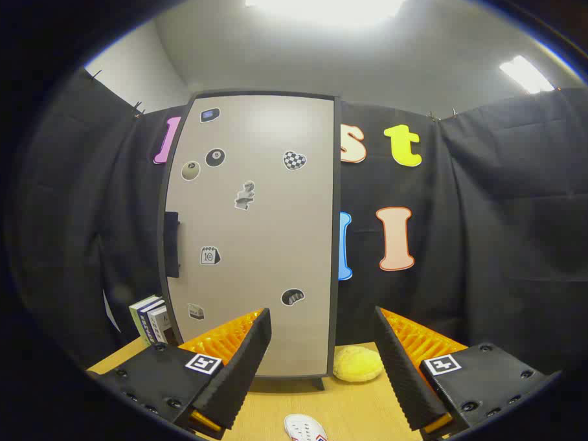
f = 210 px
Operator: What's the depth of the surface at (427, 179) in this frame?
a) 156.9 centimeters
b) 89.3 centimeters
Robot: b
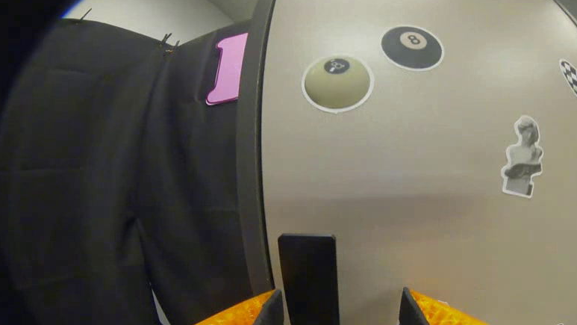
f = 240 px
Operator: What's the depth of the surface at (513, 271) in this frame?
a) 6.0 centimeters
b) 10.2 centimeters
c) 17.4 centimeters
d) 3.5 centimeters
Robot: b
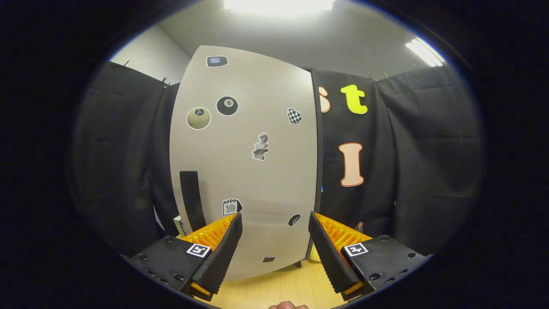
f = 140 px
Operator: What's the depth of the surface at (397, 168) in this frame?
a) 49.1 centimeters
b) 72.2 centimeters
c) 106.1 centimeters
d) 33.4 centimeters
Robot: b
